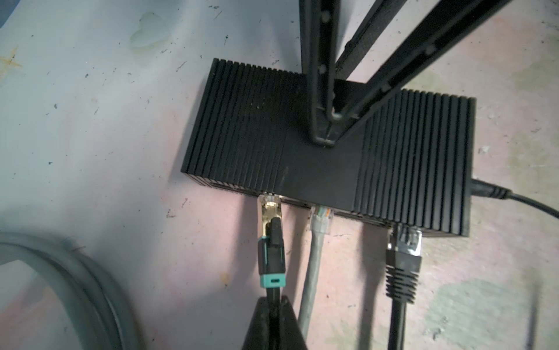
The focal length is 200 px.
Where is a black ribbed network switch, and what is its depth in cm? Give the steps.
Location: (396, 174)
Edges: (193, 127), (471, 170)
Apparent size = sqrt((471 - 193)^2 + (170 - 127)^2) = 281 px
Physical size ≈ 15.0 cm
Depth = focal length * physical size / apparent size = 200 * 15.0 / 281 = 10.7 cm
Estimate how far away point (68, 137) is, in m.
0.154
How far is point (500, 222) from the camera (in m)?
0.114
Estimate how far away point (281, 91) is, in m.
0.119
